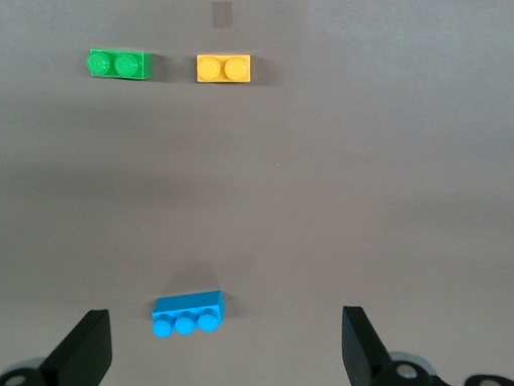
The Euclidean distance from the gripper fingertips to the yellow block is 33.0 cm.
